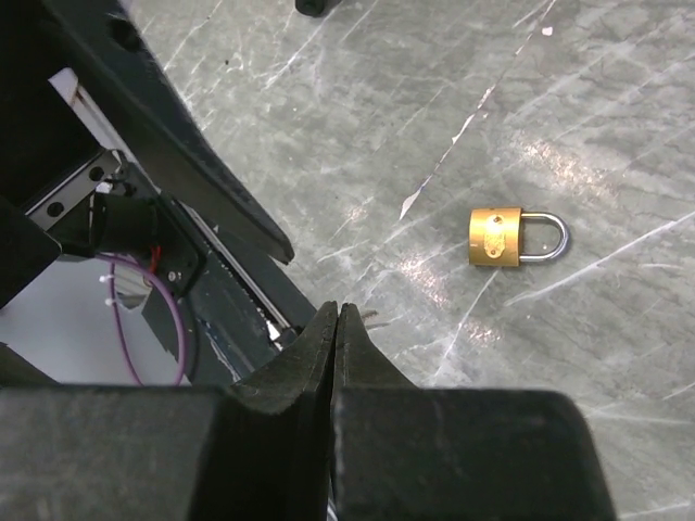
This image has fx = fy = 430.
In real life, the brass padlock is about 57 mm long.
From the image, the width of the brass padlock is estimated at 34 mm.
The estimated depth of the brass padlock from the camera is 264 mm.
